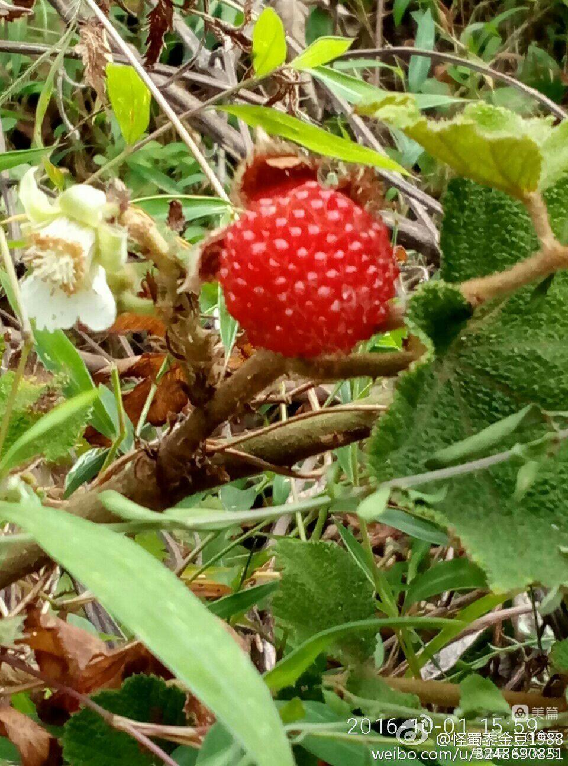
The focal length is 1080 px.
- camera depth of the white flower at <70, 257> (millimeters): 120
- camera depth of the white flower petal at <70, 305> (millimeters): 126
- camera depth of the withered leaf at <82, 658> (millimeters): 161
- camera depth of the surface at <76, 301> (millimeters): 125
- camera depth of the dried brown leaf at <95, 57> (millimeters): 230
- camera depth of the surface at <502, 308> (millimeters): 124
